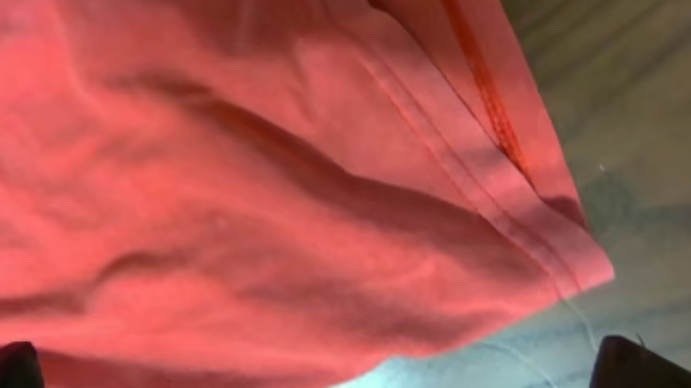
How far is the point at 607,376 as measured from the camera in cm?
9.5

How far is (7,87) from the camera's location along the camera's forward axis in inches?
7.86

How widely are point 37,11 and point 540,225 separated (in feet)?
0.63

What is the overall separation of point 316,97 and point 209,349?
0.336 feet

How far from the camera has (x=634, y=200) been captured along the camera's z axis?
0.19m

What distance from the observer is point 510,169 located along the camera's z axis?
188mm

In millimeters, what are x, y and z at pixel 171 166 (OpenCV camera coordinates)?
(-63, -10, 198)

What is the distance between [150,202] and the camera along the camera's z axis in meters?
0.20

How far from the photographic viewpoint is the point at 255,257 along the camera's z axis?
0.20 m

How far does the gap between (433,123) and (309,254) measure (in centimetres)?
6.3

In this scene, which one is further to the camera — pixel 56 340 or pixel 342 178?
pixel 56 340

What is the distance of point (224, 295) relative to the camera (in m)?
0.21

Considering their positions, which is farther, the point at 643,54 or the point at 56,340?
the point at 56,340

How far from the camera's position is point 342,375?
0.21m

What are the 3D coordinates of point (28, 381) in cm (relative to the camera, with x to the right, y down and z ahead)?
(-5.3, 3.1, 9.1)

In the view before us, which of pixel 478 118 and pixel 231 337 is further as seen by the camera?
pixel 231 337

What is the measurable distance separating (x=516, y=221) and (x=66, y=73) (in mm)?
167

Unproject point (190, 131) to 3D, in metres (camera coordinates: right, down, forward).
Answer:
(-0.055, -0.022, 0.196)

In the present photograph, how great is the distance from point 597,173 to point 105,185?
0.17 meters

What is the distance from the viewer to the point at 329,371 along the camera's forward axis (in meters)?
0.21

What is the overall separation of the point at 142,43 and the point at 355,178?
89 mm
